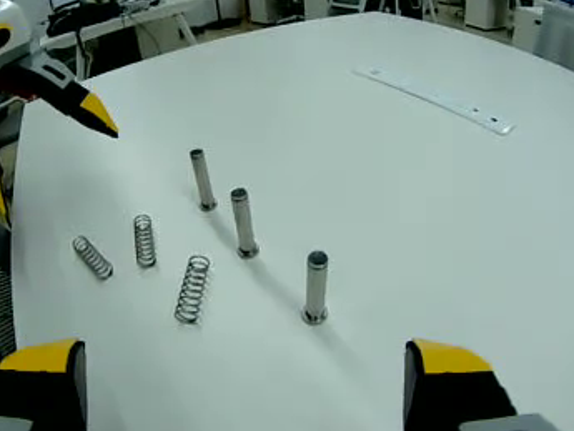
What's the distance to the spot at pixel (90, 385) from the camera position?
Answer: 185mm
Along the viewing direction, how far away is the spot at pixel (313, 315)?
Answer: 225mm
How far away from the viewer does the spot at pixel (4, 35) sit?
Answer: 186mm
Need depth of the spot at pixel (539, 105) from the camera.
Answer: 479mm
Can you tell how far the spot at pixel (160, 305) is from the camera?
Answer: 238mm
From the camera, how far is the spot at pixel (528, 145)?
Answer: 381mm
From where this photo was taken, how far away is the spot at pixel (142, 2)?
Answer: 1801mm
